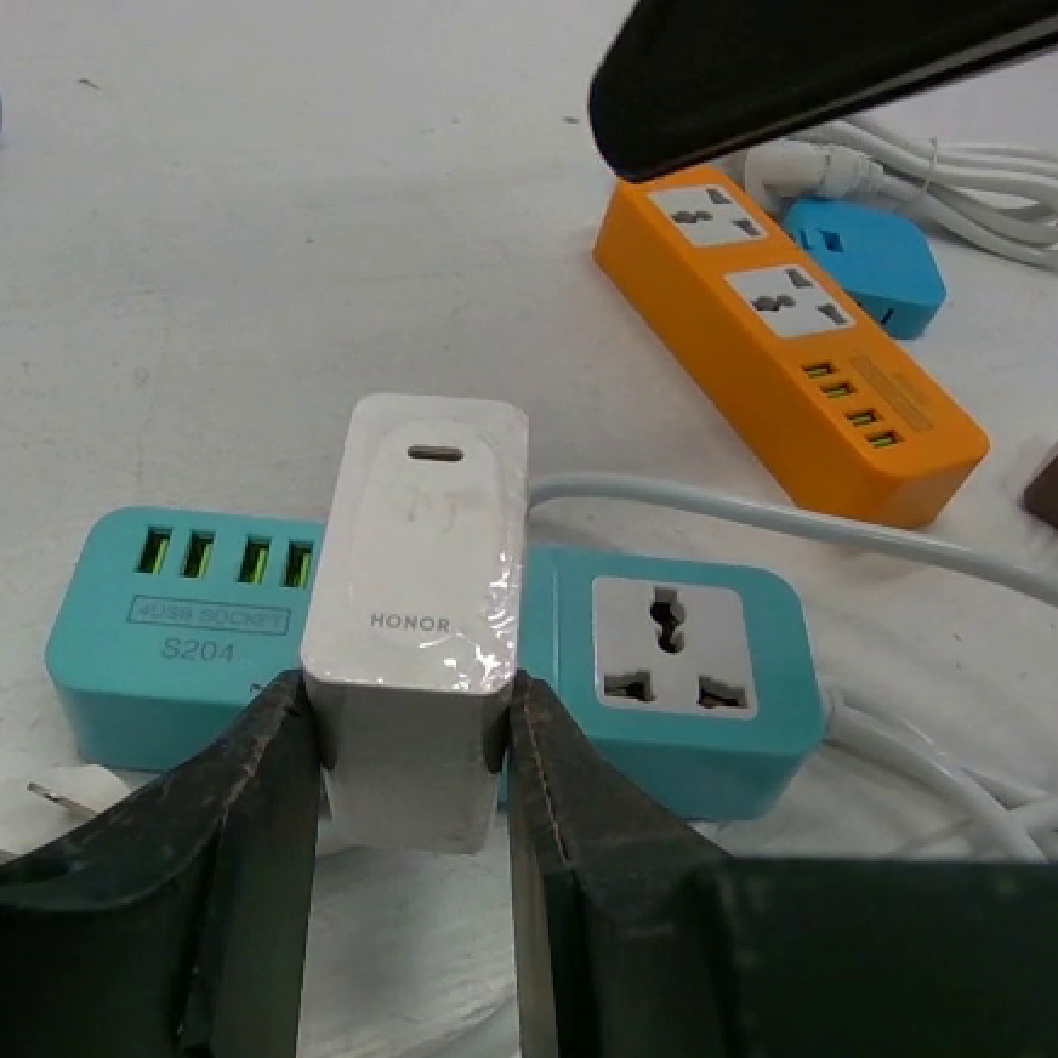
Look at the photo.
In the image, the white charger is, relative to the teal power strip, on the left.
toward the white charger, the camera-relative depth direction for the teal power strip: closer
